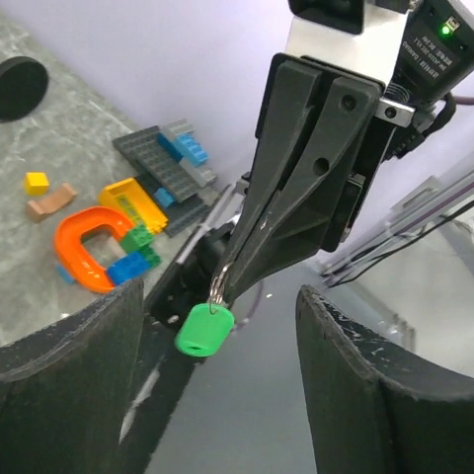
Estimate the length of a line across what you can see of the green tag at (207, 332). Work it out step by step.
Physical size ~ 2.2 cm
Edges: (186, 320), (223, 341)
Size in the image = sqrt((223 - 186)**2 + (341 - 320)**2) = 43 px
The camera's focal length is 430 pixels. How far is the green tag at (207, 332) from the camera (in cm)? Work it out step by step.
Depth = focal length * physical size / size in the image = 430 * 2.2 / 43 = 22.0 cm
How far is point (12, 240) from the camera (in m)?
0.575
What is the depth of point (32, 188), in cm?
61.7
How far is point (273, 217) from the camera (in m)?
0.212
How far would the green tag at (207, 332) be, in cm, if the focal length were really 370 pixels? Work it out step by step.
Depth = focal length * physical size / size in the image = 370 * 2.2 / 43 = 18.9 cm
